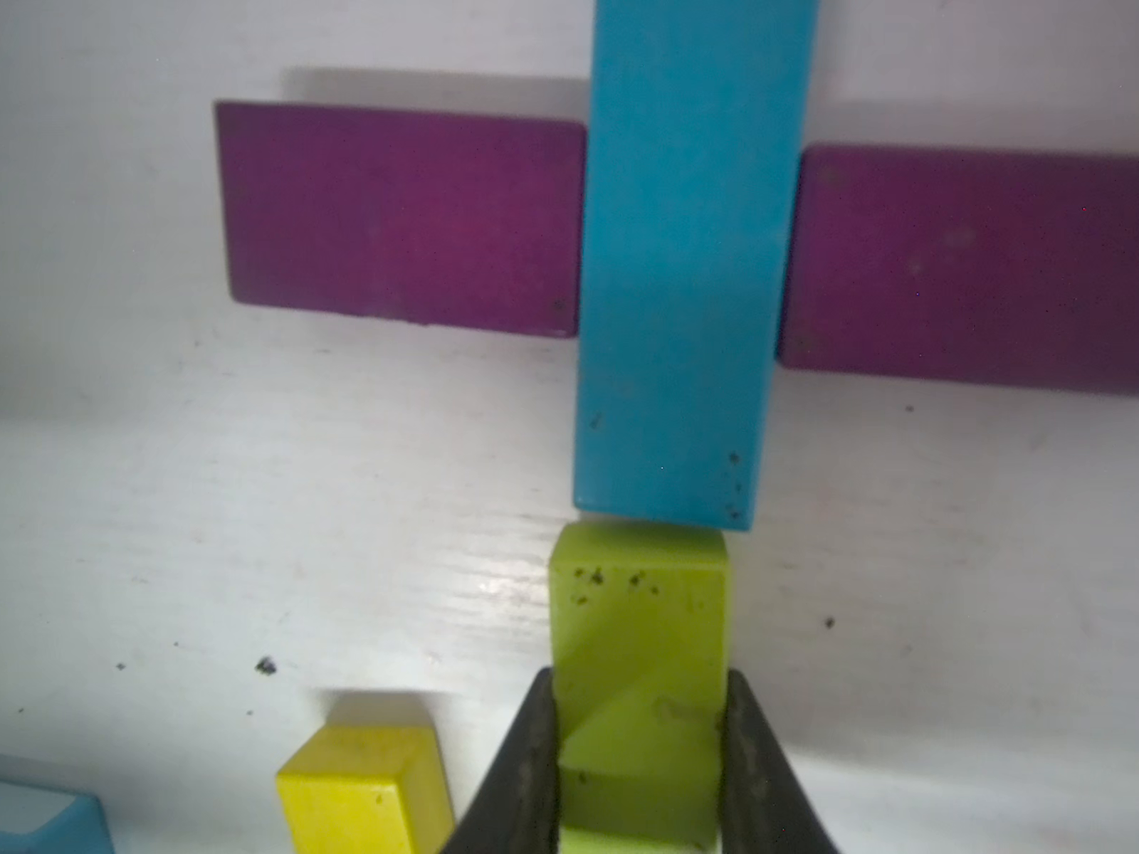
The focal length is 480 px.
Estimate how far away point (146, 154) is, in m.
0.088
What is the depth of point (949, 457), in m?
0.083
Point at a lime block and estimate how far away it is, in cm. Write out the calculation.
Location: (638, 606)
Endpoints: (553, 687), (726, 687)
Size in the image = 726 - 553 = 173 px
True size ≈ 2.8 cm
Depth = focal length · true size / size in the image = 480 · 2.8 / 173 = 7.8 cm
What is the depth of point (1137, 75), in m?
0.069
